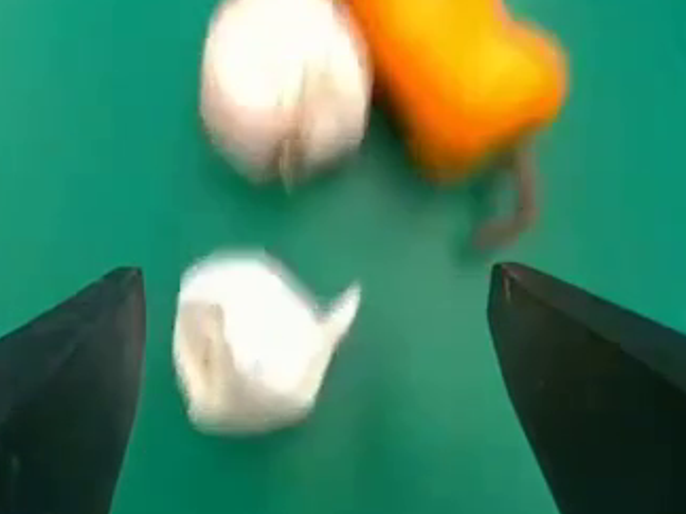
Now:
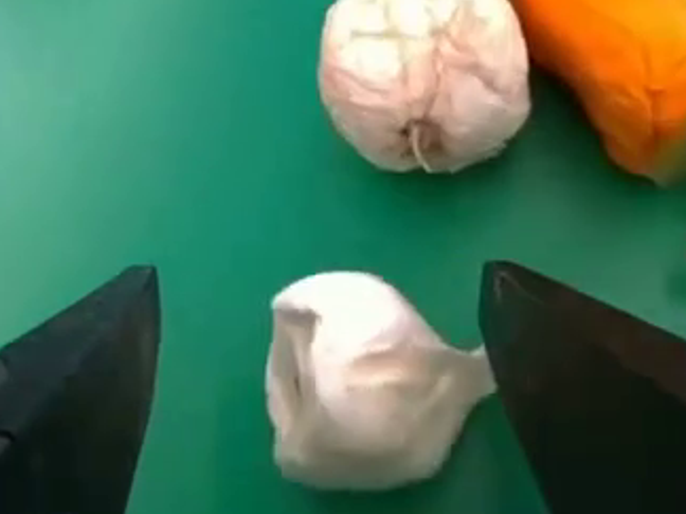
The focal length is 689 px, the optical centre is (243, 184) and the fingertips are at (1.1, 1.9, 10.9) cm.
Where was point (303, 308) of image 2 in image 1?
[214, 301]
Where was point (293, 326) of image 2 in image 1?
[205, 312]
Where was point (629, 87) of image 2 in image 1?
[443, 119]
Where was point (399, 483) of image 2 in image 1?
[283, 427]
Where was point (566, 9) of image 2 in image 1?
[401, 47]
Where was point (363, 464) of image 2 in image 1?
[263, 423]
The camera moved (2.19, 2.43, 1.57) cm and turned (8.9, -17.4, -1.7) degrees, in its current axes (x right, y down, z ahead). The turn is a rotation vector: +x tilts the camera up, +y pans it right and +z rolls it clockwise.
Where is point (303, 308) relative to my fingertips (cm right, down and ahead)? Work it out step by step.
Same point in image 1: (214, 301)
Lens distortion: small
Without the rotation = (214, 301) rotated by (-8.9, 17.4, 1.7) degrees = (426, 424)
Shift in x = 426 - 303 = 123 px
Pixels from centre = 426 - 243 = 183 px
Depth = (focal length * move right - pixels from centre * move ahead) / shift = (689 * 2.19 - 183 * 1.57) / 123 = (1508.91 - 287.31) / 123 = 1221.6 / 123 = 9.9 cm
Right of the camera = (x - centre x) * depth / focal length = (303 - 243) * 9.9 / 689 = 0.9 cm
Down from the camera = (y - centre y) * depth / focal length = (308 - 184) * 9.9 / 689 = 1.8 cm
Offset = (right, down, depth) - fingertips = (0.9, 1.8, 9.9) - (1.1, 1.9, 10.9) = (-0.2, -0.1, -1.0) cm
Would closing now pinch that exact spot? yes
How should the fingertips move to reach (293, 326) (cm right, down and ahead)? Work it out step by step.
Same point in image 1: (205, 312)
Lens distortion: small
Without the rotation = (205, 312) rotated by (-8.9, 17.4, 1.7) degrees = (415, 435)
Shift in x = 415 - 293 = 122 px
Pixels from centre = 415 - 243 = 172 px
Depth = (focal length * move right - pixels from centre * move ahead) / shift = (689 * 2.19 - 172 * 1.57) / 122 = (1508.91 - 270.04) / 122 = 1238.87 / 122 = 10.2 cm
Right of the camera = (x - centre x) * depth / focal length = (293 - 243) * 10.2 / 689 = 0.7 cm
Down from the camera = (y - centre y) * depth / focal length = (326 - 184) * 10.2 / 689 = 2.1 cm
Offset = (right, down, depth) - fingertips = (0.7, 2.1, 10.2) - (1.1, 1.9, 10.9) = (-0.4, 0.2, -0.7) cm
Would closing now pinch that exact spot? yes
